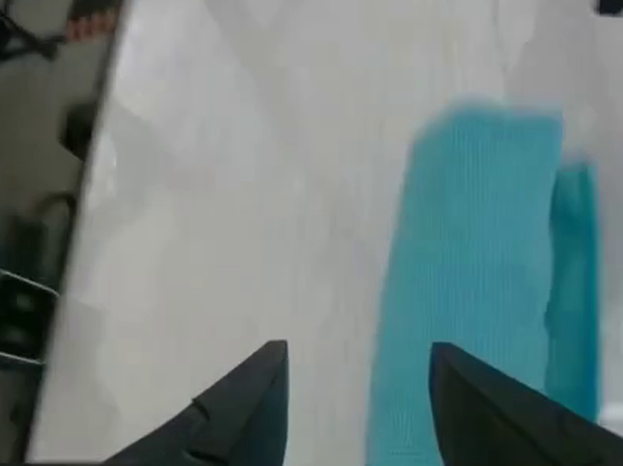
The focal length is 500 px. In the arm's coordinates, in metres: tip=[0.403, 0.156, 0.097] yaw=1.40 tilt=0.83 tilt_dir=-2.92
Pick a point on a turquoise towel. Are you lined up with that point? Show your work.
Turquoise towel: at (474, 271)
Spot straight below the gripper: (444, 415)
Offset right in the image ≈ 0.020 m
Offset up in the image ≈ 0.045 m
Image right, in the arm's axes = (cos(yaw), sin(yaw)) = (cos(1.40), sin(1.40)) = (0.170, 0.985)
Image up, in the arm's axes = (-sin(yaw), cos(yaw)) = (-0.985, 0.170)
Move = offset right · image right + offset up · image up = 0.020 · (0.170, 0.985) + 0.045 · (-0.985, 0.170) = (-0.041, 0.027) m
New position = tip + move = (0.403, 0.156) + (-0.041, 0.027) = (0.362, 0.183) m
Distance to move = √((-0.041)² + 0.027²) = 0.049 m
Lined up (within 0.02 m)? 0.049 ≥ 0.02, so no
